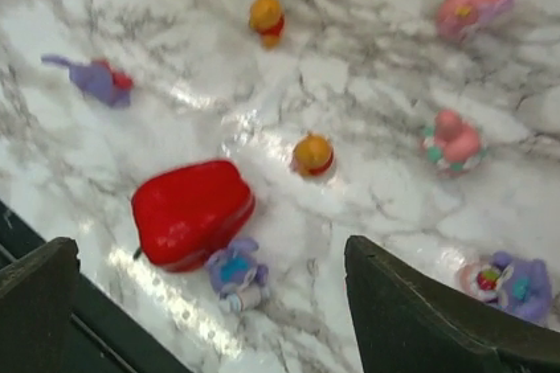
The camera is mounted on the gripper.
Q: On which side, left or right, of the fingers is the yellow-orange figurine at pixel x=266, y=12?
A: right
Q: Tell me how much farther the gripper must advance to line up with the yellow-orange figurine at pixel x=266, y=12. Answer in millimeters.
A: about 279 millimeters
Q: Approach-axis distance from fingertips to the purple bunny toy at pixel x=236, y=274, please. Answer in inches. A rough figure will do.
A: about 4 inches
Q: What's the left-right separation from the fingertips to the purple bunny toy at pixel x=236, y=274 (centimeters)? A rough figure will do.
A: right by 1 centimeter
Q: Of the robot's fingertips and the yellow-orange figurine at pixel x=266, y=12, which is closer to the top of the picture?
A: the yellow-orange figurine at pixel x=266, y=12
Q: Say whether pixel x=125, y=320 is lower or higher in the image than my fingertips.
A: lower
